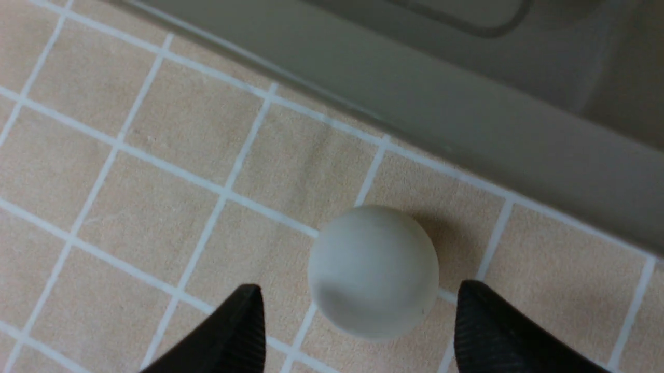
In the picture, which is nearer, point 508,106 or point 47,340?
point 508,106

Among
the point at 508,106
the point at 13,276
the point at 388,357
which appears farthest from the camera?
the point at 13,276

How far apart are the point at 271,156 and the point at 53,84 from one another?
9.6cm

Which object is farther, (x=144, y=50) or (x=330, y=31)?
(x=144, y=50)

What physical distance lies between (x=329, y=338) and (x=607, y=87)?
0.425 feet

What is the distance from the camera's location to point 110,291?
0.17 meters

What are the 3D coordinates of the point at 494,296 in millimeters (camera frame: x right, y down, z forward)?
(33, 22, 104)

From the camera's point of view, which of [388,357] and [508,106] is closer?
[508,106]

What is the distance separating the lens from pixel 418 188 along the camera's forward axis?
16.8 centimetres

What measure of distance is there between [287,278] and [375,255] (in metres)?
0.05

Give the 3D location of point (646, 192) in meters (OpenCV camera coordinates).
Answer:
(0.047, 0.000, 0.072)

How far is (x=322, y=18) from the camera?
84 mm

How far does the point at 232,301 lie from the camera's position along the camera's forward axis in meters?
0.10

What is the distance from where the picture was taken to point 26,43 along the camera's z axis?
19.5cm

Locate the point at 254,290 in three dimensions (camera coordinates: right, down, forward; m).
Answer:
(-0.021, 0.023, 0.111)

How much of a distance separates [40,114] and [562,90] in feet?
0.65

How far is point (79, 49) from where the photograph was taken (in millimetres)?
192

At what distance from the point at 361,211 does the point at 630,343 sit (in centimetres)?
9.8

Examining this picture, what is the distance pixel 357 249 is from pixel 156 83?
11.2 centimetres

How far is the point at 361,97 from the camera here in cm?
8.1

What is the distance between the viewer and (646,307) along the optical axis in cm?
15.3

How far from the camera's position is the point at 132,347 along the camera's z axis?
0.560 feet

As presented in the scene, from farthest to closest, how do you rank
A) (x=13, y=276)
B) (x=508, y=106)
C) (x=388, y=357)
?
1. (x=13, y=276)
2. (x=388, y=357)
3. (x=508, y=106)
